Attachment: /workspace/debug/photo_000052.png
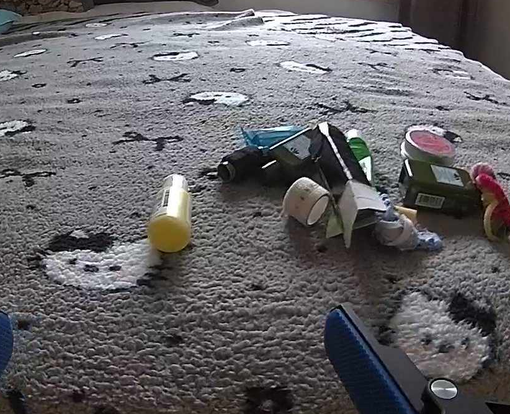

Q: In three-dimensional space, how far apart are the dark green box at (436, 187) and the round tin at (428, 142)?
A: 9.8 centimetres.
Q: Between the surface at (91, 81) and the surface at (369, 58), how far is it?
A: 57.9 centimetres.
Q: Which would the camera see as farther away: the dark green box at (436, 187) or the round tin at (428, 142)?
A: The round tin.
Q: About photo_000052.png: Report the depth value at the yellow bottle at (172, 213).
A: 26.5 centimetres.
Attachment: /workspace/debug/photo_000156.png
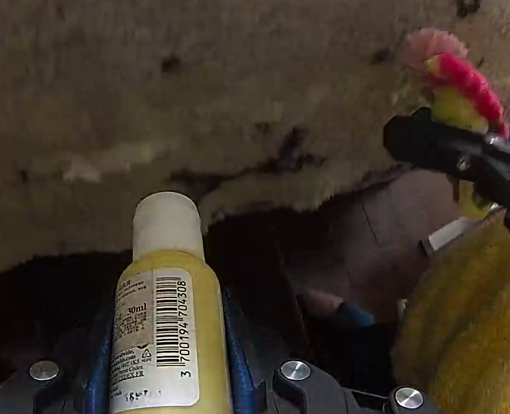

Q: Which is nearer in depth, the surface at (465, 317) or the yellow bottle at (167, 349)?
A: The yellow bottle at (167, 349).
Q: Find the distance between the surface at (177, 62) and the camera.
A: 11.1 centimetres.
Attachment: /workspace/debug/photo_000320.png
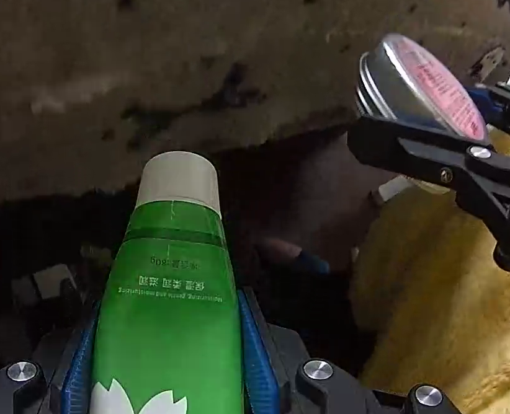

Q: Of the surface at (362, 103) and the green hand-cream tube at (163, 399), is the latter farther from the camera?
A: No.
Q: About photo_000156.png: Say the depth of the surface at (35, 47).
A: 8.2 centimetres.
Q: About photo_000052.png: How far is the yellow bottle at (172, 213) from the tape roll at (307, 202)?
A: 10.4 centimetres.
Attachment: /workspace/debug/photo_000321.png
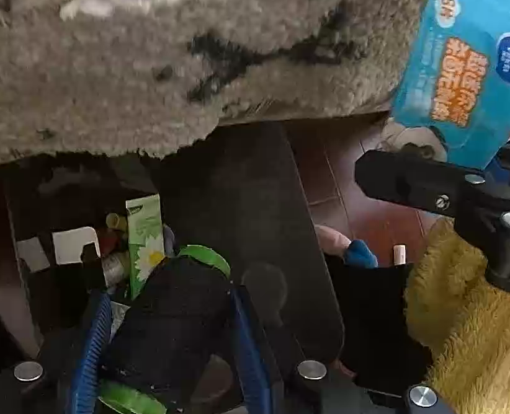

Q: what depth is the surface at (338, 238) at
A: 46.9 centimetres.
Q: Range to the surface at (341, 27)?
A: 15.0 centimetres.
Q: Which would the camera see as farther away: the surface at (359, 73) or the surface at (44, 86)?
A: The surface at (359, 73).
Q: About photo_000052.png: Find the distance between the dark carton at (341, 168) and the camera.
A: 29.8 centimetres.
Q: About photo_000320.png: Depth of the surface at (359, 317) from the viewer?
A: 39.5 centimetres.
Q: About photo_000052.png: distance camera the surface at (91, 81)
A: 59.5 centimetres.
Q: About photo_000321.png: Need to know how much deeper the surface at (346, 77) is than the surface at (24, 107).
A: 7.3 centimetres.
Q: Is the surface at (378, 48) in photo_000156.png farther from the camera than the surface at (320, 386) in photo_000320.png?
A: Yes.
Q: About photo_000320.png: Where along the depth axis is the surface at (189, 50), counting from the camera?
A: 16.2 centimetres.
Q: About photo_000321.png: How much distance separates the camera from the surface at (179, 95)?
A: 15.5 centimetres.
